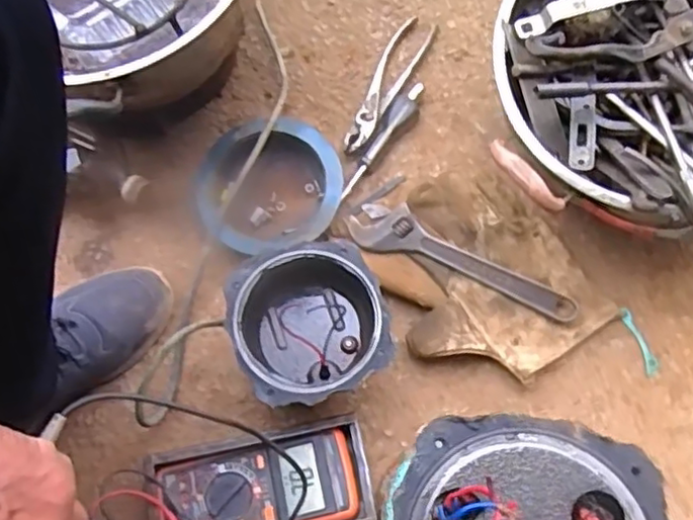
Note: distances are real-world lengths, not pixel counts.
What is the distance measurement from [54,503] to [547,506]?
242 millimetres

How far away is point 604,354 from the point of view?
67.9 centimetres

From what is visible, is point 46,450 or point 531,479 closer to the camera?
point 46,450

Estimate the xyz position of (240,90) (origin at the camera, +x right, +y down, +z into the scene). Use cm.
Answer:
(-12.9, -20.4, 81.1)

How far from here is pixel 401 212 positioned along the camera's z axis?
28.30 inches

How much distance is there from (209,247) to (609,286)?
16.89 inches

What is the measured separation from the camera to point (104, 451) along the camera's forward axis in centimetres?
68.3

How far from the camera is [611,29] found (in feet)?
2.119

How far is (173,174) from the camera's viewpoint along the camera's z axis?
30.15 inches

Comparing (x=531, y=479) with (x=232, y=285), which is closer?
(x=531, y=479)

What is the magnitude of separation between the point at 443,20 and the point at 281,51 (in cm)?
20.3

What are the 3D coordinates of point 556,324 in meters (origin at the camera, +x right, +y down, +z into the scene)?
(0.216, 0.067, 0.685)

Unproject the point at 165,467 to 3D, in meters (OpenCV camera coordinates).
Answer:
(-0.173, 0.200, 0.634)

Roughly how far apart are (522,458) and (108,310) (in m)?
0.469

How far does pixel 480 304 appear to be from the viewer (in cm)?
68.5

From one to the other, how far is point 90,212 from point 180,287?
0.134 meters

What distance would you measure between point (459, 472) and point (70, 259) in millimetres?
554

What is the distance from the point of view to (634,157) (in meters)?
0.617

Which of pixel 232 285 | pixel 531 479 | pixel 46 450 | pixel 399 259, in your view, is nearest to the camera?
pixel 46 450

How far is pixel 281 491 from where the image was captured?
622 mm

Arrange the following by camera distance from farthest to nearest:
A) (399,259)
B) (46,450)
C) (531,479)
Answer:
(399,259)
(531,479)
(46,450)

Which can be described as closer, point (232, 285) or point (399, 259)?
point (232, 285)

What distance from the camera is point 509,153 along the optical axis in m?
0.626
